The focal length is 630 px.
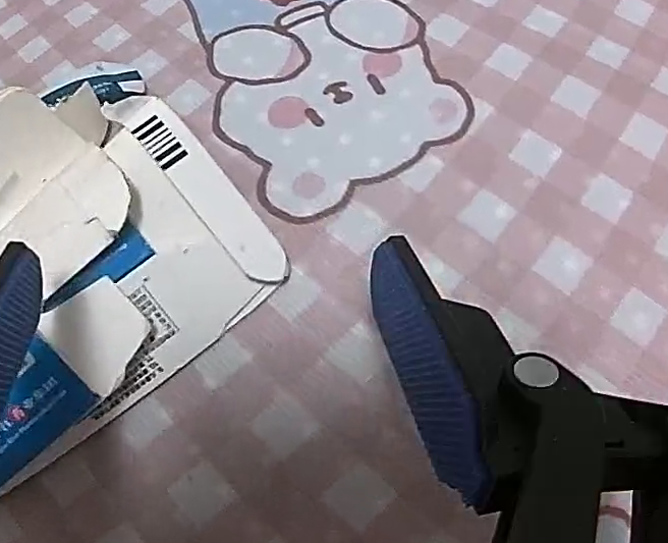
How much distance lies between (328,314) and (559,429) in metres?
0.08

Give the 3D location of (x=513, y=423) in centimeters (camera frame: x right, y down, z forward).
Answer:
(2.5, 2.2, 8.3)

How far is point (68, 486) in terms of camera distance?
0.443 ft

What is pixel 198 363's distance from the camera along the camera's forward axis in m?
0.15

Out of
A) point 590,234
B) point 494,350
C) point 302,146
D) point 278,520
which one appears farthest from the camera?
point 302,146

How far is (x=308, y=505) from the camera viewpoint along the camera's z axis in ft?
0.43

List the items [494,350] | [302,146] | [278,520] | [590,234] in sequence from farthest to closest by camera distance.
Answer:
[302,146]
[590,234]
[278,520]
[494,350]

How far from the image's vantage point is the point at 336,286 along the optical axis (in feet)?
0.50

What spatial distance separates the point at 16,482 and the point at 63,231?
0.228 feet

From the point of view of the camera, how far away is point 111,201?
16.3 cm

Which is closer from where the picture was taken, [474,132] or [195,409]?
[195,409]

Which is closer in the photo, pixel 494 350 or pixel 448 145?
pixel 494 350

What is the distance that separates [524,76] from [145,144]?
0.379 ft

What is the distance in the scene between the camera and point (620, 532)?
11.8 cm

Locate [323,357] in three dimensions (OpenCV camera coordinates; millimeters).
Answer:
(-2, 20, 146)

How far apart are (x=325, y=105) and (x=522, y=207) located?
0.07 m

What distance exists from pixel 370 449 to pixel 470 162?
3.09 inches

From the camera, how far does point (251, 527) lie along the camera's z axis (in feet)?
0.42

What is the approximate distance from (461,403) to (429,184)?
3.42 inches

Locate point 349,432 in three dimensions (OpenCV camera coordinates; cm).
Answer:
(0.5, 3.6, 13.7)

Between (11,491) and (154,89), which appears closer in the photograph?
(11,491)

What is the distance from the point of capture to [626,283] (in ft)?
0.47

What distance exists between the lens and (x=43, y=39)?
0.21 metres
